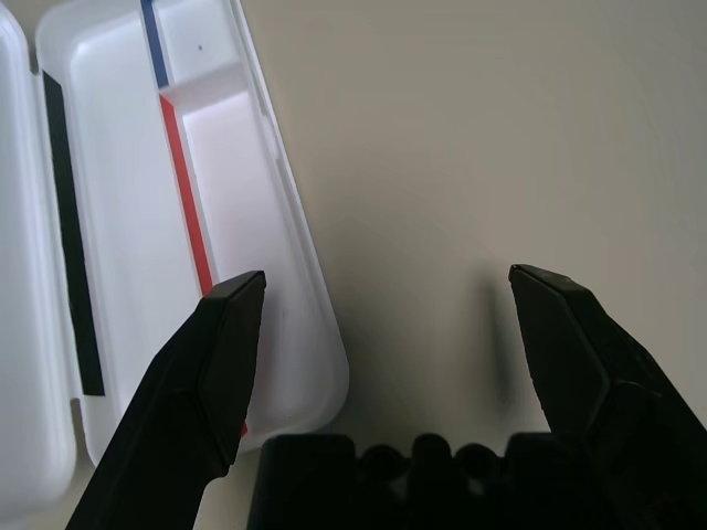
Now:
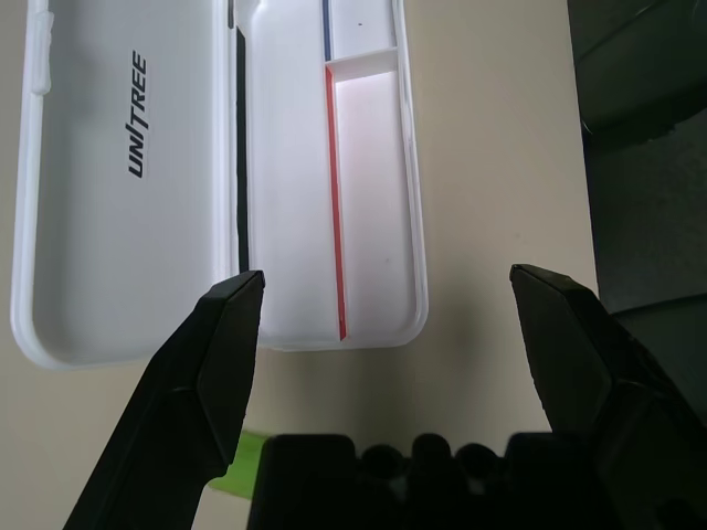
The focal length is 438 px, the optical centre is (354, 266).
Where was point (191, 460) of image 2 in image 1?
on the gripper
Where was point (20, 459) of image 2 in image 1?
out of view
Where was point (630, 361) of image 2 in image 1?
on the gripper
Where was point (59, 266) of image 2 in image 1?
out of view
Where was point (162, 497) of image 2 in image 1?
on the gripper
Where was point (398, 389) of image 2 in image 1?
out of view
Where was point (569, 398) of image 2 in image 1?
on the gripper
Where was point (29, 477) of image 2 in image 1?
out of view
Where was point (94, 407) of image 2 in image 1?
out of view
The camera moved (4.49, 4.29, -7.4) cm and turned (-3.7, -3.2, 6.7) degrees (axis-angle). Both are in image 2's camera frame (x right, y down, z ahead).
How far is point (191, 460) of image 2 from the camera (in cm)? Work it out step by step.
Match in image 1: it moves with the camera, so can't triangulate
Depth ~ 8.3 cm
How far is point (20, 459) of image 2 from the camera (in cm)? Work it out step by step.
Match in image 1: out of view, so can't triangulate
Depth ~ 22.3 cm
